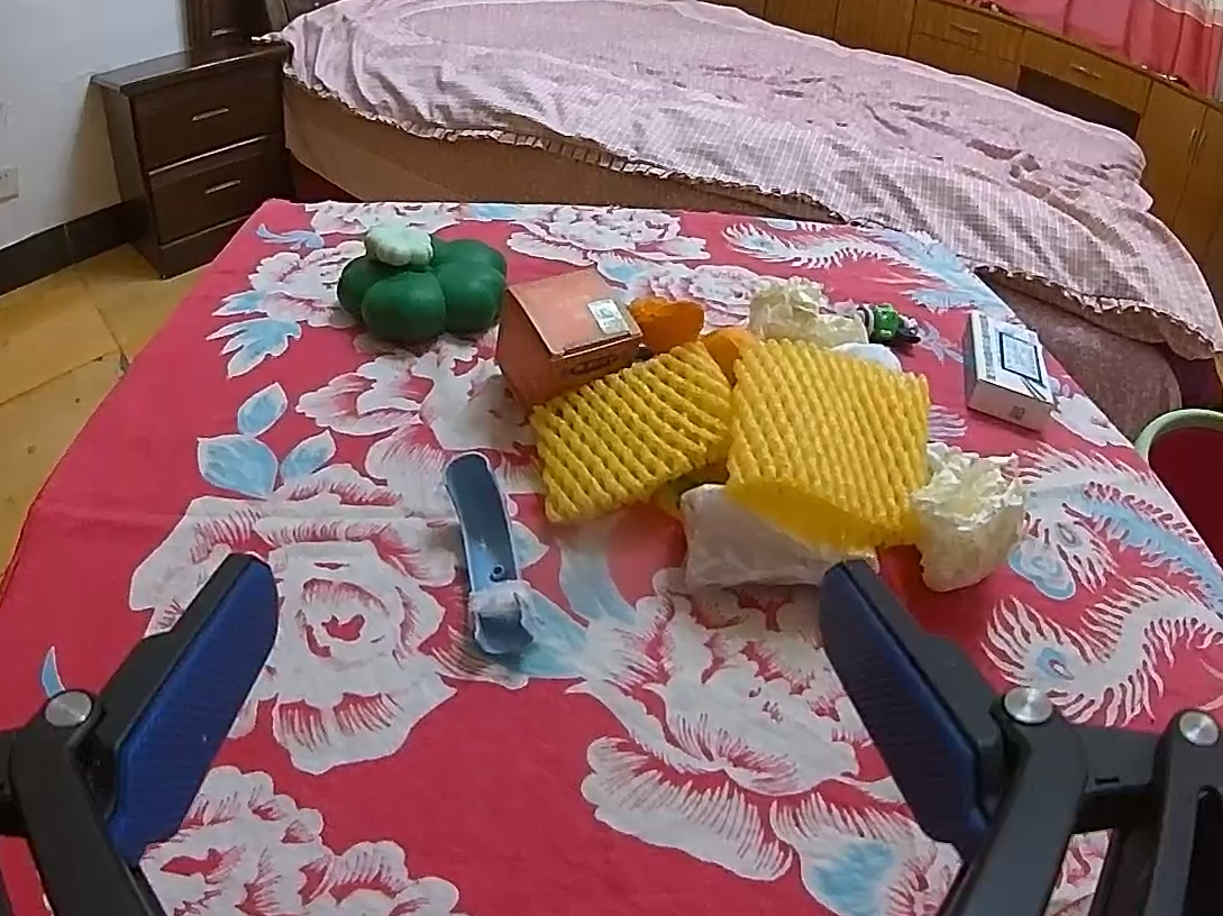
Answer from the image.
Suppose a toy car drives from the green flower-shaped toy straight to the photo's right side. Does it have to cross the middle of the photo? Yes
Which way should a virtual pan shift the view, right or left, so that the green flower-shaped toy drifts toward the edge? Right
